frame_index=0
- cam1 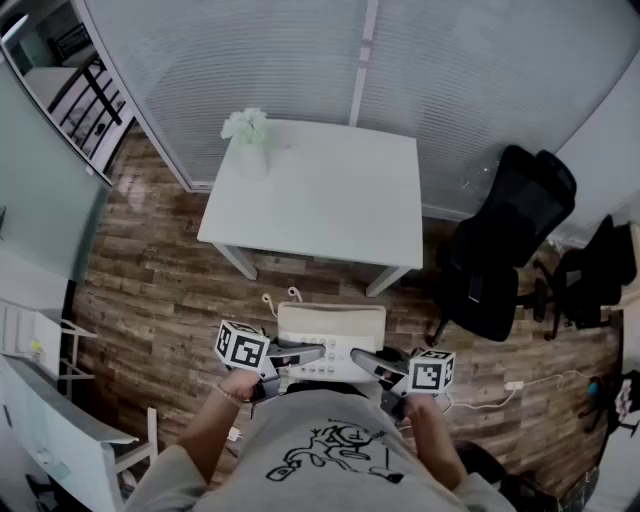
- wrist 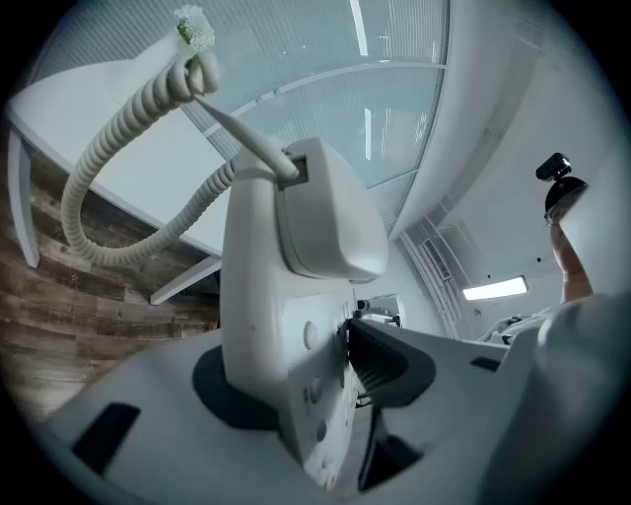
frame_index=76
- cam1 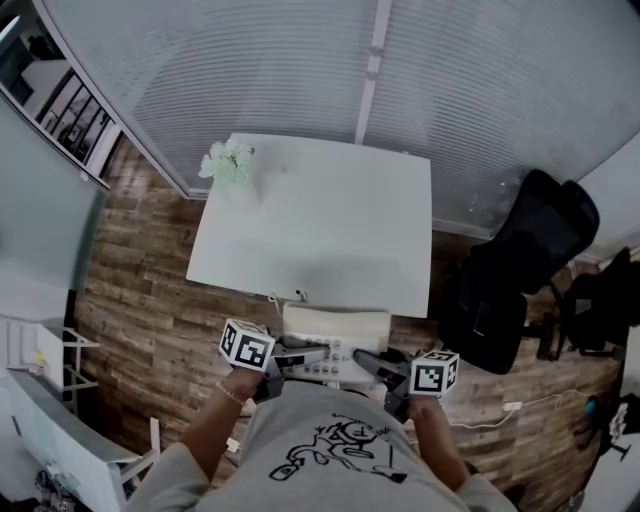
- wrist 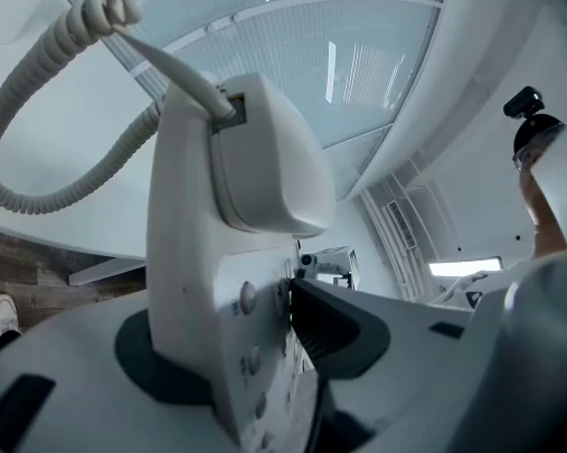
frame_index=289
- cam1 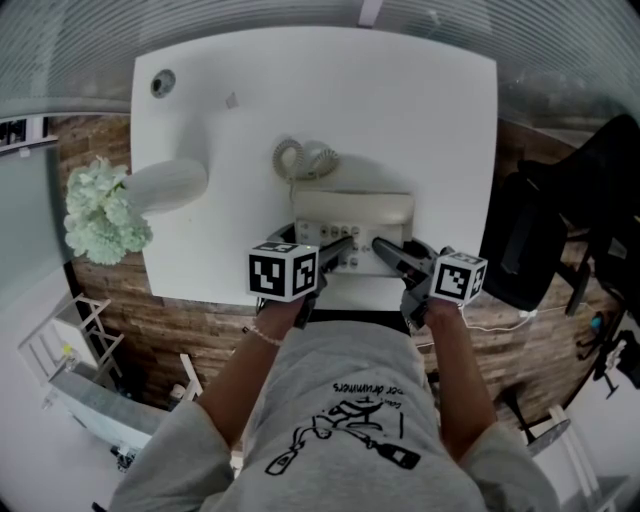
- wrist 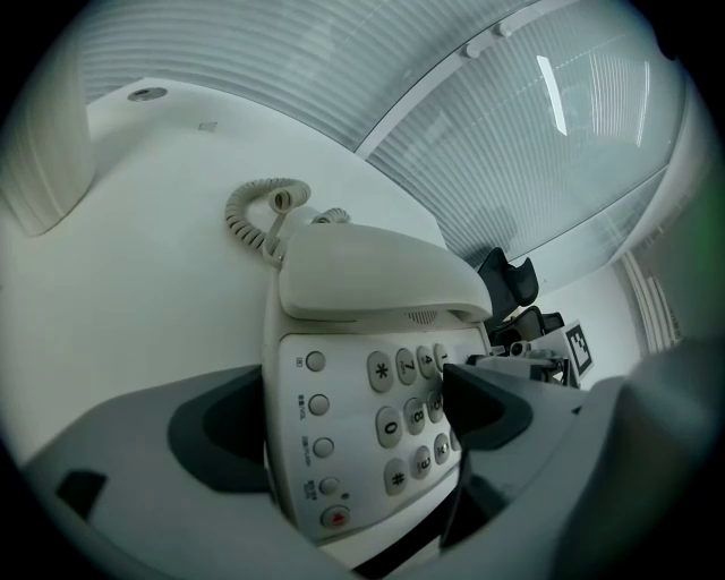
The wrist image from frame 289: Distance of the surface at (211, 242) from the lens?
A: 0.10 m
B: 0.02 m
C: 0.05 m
A: 0.10 m
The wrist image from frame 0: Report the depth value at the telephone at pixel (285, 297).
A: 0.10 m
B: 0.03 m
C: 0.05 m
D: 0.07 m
C: 0.05 m
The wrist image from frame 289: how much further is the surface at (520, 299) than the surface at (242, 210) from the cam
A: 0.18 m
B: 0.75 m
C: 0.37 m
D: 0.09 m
B: 0.75 m
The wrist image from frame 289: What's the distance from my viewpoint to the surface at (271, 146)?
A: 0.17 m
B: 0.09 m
A: 0.17 m
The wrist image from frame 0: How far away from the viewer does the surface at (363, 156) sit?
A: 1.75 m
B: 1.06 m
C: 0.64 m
B: 1.06 m
